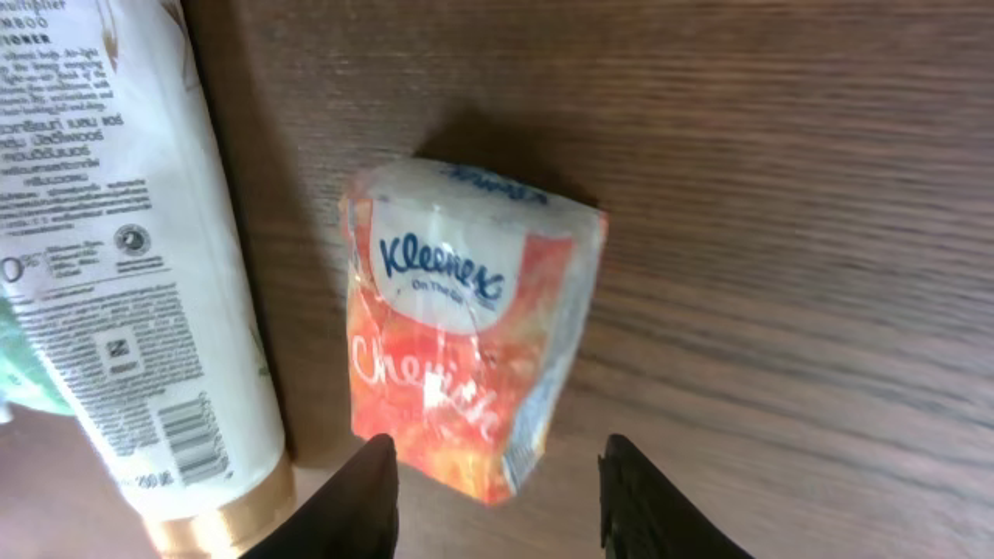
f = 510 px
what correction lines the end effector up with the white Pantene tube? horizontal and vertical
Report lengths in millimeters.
left: 95; up: 17
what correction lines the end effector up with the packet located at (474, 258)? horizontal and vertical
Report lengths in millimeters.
left: 3; up: 34
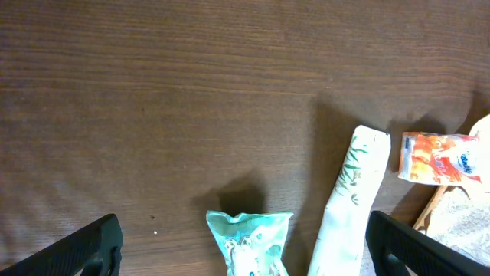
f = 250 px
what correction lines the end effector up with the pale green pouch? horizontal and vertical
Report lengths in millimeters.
right: 4; down: 108
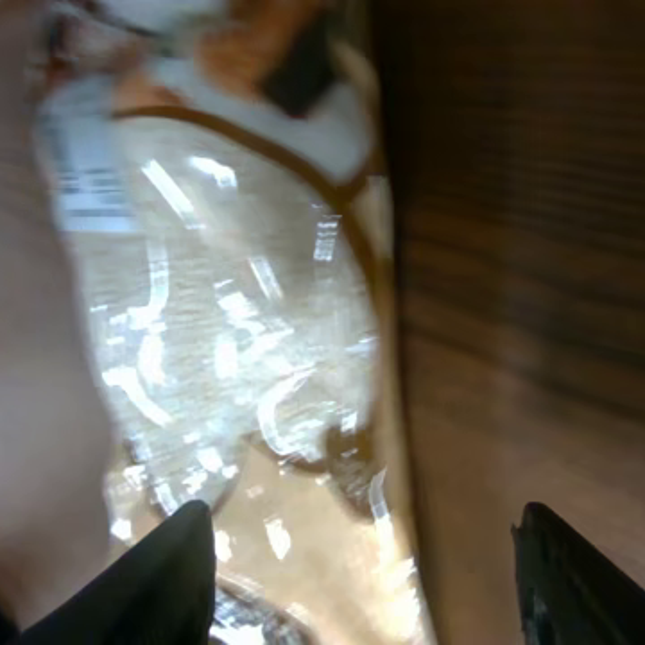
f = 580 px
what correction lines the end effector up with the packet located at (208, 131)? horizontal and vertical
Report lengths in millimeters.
left: 32; up: 57
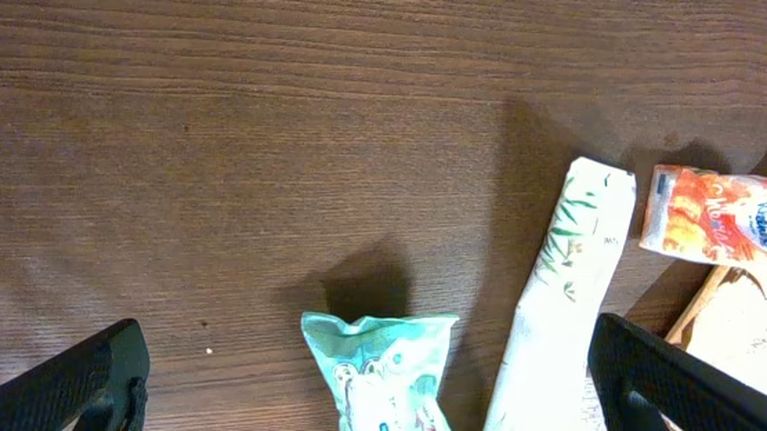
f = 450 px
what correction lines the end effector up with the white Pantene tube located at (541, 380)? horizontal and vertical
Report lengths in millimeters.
right: 96; down: 138
